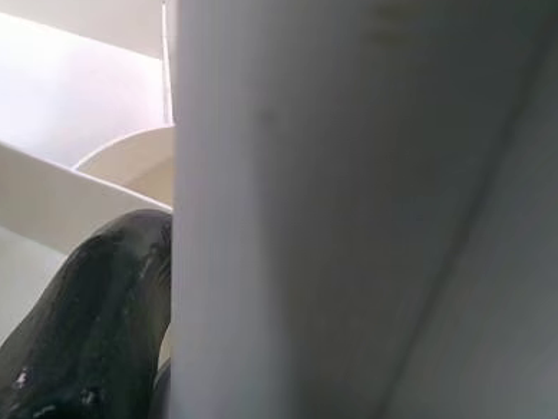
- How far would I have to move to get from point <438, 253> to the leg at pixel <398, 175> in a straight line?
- 0.9 centimeters
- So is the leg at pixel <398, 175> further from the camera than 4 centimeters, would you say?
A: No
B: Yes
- B
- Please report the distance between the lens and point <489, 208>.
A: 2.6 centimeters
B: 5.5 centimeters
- B
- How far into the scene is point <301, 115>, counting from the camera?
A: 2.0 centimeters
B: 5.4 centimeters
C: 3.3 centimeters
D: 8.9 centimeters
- B
